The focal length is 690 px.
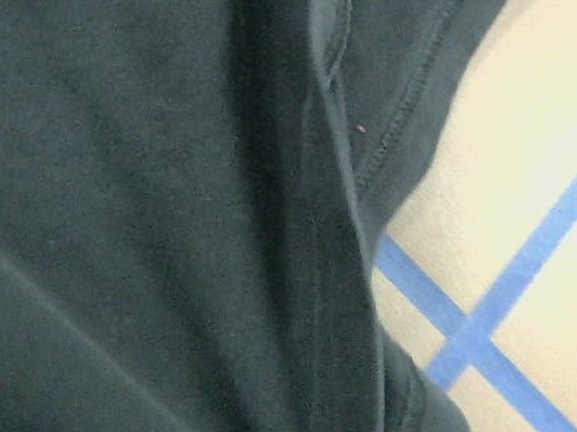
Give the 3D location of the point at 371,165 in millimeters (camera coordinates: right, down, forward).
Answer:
(24, -15, 203)

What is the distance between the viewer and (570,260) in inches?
9.00

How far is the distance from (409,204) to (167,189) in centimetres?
7.6

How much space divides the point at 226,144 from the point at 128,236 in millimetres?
38

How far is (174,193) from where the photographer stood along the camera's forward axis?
0.194 metres

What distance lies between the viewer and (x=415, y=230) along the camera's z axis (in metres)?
0.217

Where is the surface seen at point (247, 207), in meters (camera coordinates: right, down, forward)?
(-0.012, -0.003, 0.196)

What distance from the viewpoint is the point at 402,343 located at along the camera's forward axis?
20.9 centimetres

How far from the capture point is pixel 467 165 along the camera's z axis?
0.225m

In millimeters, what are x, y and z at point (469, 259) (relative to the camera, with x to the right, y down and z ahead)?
(57, 14, 219)

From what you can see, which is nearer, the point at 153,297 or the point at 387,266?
the point at 153,297

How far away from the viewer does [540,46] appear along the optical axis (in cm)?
24.1

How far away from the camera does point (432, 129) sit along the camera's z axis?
212 mm

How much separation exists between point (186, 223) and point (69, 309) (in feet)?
0.124

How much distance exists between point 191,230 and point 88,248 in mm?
28

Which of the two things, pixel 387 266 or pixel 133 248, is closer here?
pixel 133 248

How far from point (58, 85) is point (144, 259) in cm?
5.5

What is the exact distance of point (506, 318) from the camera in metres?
0.219

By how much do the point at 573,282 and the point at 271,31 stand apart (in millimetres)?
128

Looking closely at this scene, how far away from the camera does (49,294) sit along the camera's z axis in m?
0.184

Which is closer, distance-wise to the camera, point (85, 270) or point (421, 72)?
point (85, 270)
